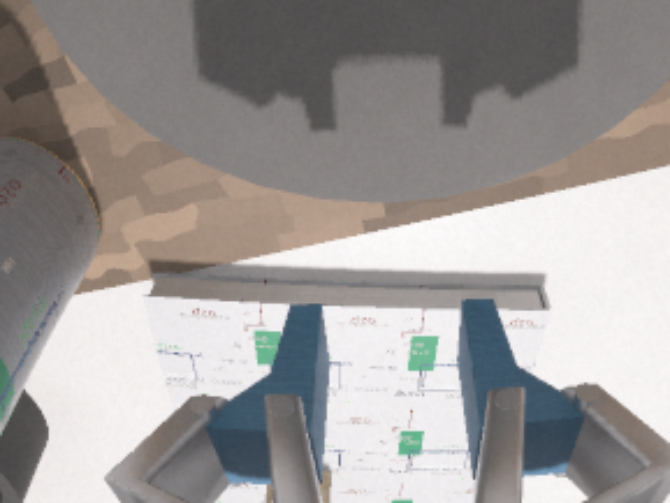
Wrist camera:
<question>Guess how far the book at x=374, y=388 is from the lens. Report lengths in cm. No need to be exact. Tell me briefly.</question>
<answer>From where the picture was taken, the book at x=374, y=388 is about 25 cm away.</answer>
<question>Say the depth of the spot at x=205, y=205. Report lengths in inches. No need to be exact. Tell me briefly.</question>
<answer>The spot at x=205, y=205 is at a depth of 8 in.</answer>
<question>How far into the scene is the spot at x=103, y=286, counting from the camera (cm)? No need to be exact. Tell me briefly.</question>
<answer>The z-distance from the camera to the spot at x=103, y=286 is 24 cm.</answer>
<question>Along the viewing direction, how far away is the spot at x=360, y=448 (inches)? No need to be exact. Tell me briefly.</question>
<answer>The camera is separated from the spot at x=360, y=448 by 11 in.</answer>
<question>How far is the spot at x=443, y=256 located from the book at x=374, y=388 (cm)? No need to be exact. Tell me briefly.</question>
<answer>Going straight from the spot at x=443, y=256 to the book at x=374, y=388 covers 6 cm.</answer>
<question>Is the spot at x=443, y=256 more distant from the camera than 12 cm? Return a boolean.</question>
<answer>true</answer>
